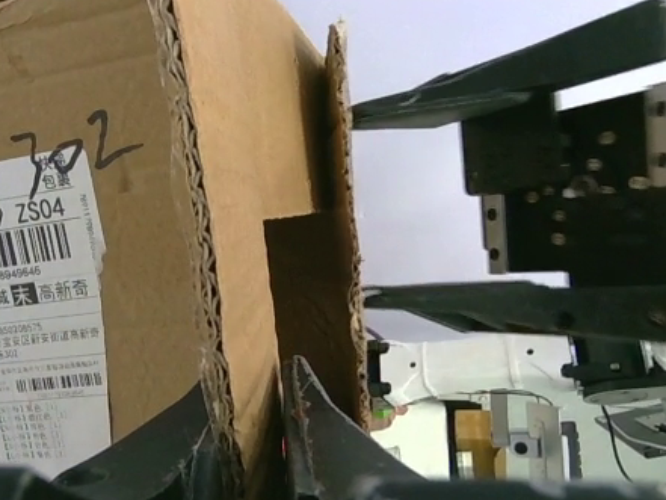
The spot at (126, 289) vs the spot at (399, 179), which is nearer the lens?
the spot at (126, 289)
Is the spot at (592, 209) set back farther from the camera than the spot at (65, 85)?
yes
Who's farther from the camera here, the spot at (46, 150) or the spot at (526, 286)?
the spot at (526, 286)
What distance is there between the spot at (46, 150) and the spot at (479, 83)?
approx. 17.4 centimetres
how far away is the spot at (526, 286) from the spot at (126, 289)
approx. 16.6 centimetres
